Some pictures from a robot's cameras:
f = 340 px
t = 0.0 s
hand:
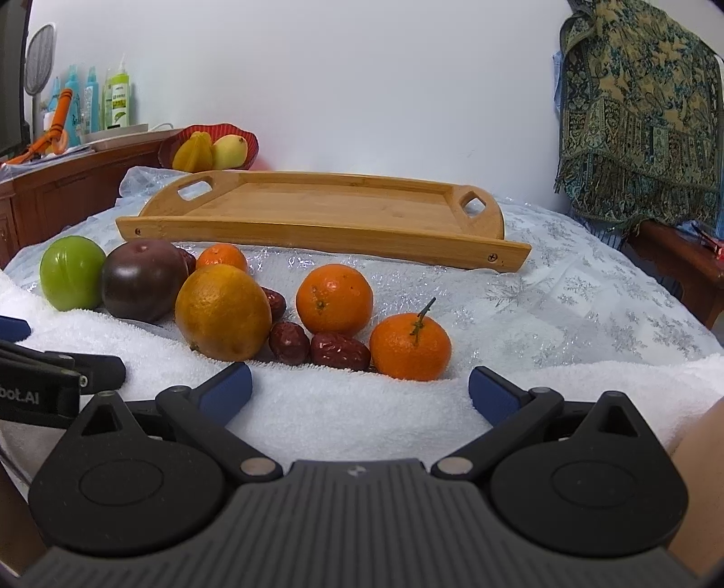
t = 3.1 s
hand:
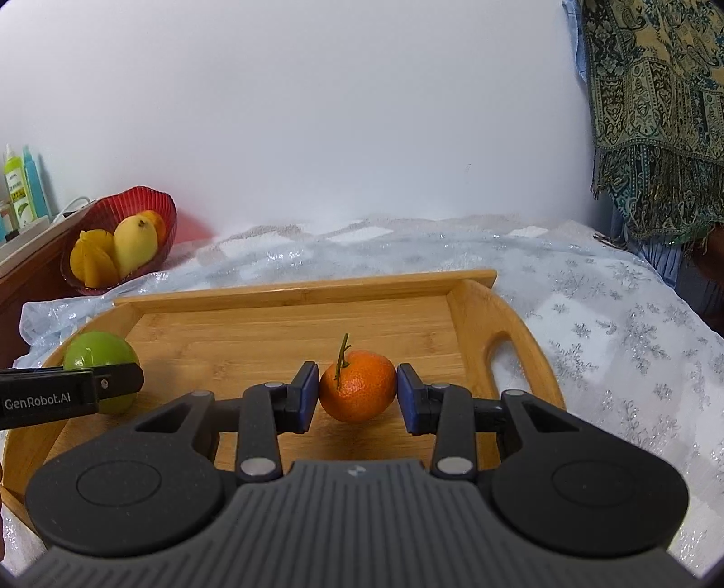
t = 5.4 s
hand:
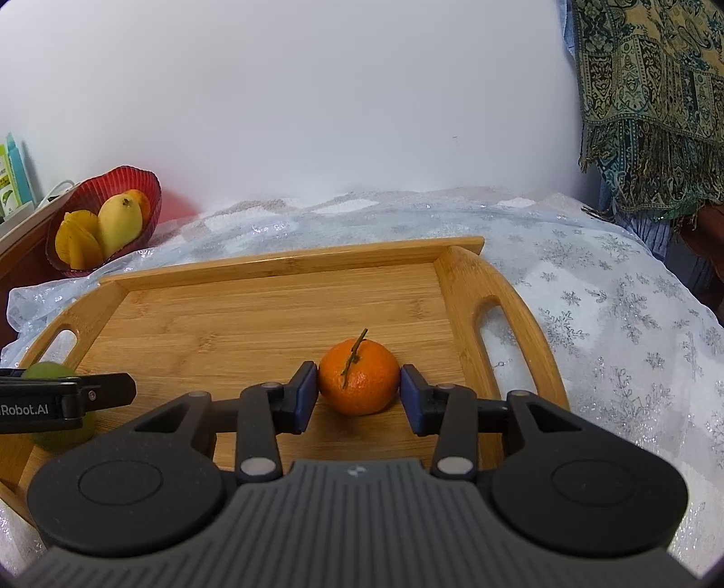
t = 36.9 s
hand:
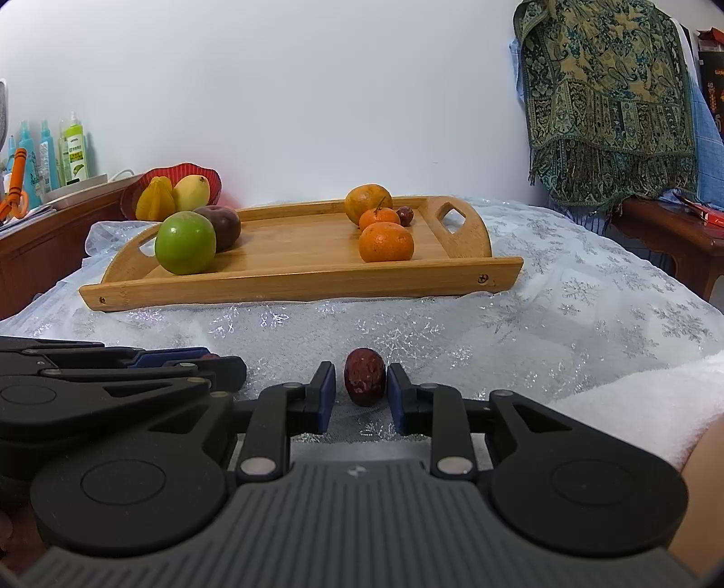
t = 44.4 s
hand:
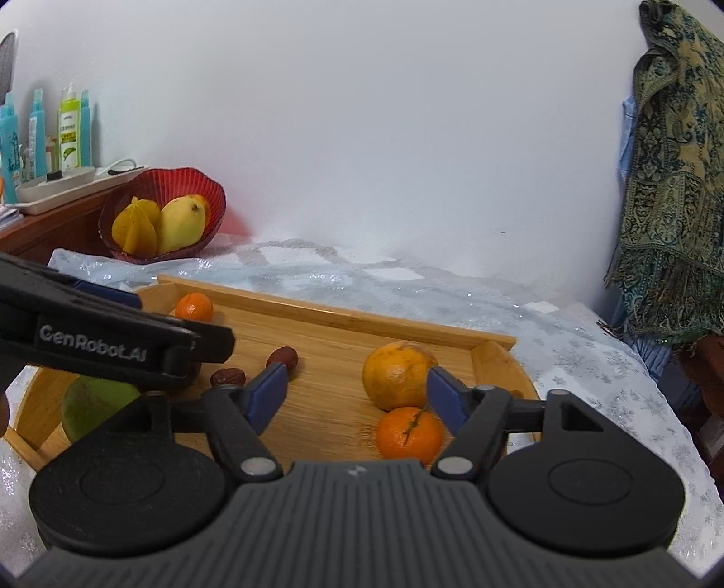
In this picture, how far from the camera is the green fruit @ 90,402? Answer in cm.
13.0
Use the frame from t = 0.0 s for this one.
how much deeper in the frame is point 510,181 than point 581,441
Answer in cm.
66.9
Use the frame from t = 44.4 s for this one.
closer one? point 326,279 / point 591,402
point 591,402
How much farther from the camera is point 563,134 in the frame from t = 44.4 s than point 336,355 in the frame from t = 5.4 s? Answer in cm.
30.5
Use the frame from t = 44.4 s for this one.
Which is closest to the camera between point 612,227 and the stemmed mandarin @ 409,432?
stemmed mandarin @ 409,432
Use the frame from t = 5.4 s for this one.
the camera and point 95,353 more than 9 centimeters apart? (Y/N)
Y
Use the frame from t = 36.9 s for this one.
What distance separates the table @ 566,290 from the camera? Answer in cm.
23.5
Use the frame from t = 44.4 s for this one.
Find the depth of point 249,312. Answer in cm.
32.1
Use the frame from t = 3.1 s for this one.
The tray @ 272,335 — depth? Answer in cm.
25.0
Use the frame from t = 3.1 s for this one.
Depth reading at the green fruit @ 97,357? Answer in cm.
16.0
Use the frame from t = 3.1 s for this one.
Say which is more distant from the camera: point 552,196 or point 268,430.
point 552,196
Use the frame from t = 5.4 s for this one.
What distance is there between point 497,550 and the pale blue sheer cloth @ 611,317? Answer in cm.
23.9
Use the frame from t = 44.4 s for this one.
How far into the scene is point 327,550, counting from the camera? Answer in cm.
3.7
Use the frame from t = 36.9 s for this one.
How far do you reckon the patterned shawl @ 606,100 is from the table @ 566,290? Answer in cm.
65.8
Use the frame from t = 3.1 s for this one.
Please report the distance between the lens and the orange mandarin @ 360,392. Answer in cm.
12.6
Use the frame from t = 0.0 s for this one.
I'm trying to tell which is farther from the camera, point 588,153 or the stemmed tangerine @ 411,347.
point 588,153
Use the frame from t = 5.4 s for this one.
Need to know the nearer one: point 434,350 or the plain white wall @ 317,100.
point 434,350
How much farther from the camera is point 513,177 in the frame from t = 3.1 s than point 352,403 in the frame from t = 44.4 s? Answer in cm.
27.1
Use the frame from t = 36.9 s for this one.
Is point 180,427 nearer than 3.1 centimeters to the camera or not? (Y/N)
N
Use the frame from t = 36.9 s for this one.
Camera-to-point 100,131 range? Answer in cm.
63.5
